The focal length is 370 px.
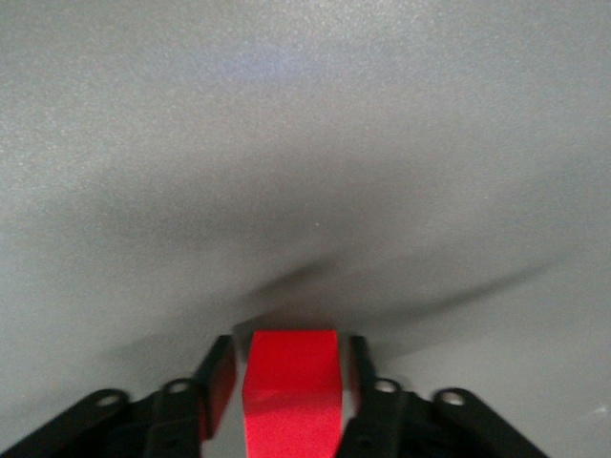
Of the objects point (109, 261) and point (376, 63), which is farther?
point (109, 261)

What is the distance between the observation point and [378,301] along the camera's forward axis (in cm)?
15.0

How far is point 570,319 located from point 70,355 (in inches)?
8.39

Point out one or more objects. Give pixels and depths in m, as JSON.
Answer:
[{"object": "red cube", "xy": [293, 387], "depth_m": 0.123}]

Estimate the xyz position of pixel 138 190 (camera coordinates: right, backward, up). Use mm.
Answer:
(-61, -134, 15)

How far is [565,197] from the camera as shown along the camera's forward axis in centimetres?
13.6

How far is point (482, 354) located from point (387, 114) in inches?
4.37

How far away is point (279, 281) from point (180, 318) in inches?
1.74

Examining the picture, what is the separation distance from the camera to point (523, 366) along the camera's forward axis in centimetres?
16.2

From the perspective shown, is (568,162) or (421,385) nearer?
(568,162)

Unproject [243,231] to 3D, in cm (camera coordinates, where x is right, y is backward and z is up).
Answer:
(-2.4, -13.9, 0.0)

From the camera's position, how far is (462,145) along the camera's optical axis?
13.0cm

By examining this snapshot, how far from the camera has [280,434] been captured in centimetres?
12.7

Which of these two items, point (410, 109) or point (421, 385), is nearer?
point (410, 109)

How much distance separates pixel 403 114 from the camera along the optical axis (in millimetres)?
126

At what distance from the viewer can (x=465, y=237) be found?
0.463ft

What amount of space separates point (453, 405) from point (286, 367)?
56mm

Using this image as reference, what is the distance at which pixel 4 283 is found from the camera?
0.477ft
